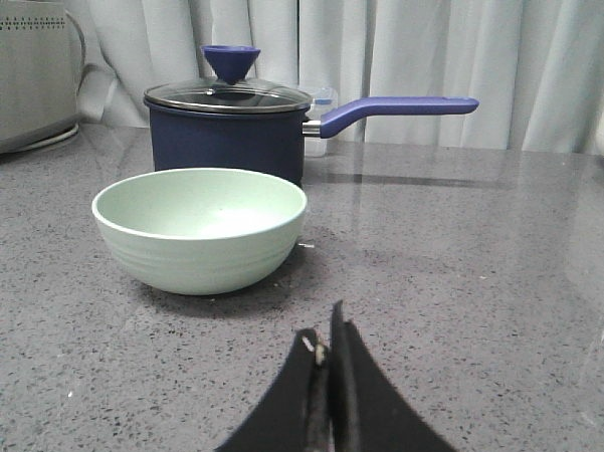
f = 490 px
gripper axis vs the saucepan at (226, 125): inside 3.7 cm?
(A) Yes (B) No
(B)

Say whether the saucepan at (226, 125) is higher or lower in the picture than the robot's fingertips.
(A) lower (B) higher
(B)

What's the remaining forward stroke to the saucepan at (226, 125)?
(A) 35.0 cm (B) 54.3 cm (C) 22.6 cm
(A)

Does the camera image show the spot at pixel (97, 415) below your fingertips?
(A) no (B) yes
(B)

